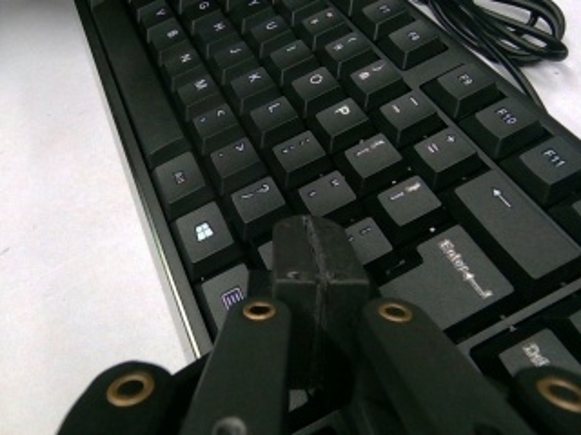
What distance separates the keyboard near 353,116 from the camera? 13.4 cm
So how far away from us is the spot at pixel 543,365 in this picture? 9.3 cm
Compute the norm of the vector from the keyboard near 353,116 to the spot at pixel 147,299. 9.3 cm
How far away from the viewer does the spot at pixel 580,58 sit? 16.2 cm
How far are the spot at pixel 580,58 and the spot at pixel 33,169 from each other? 23.1 cm
distance camera the spot at pixel 33,169 16.8 cm
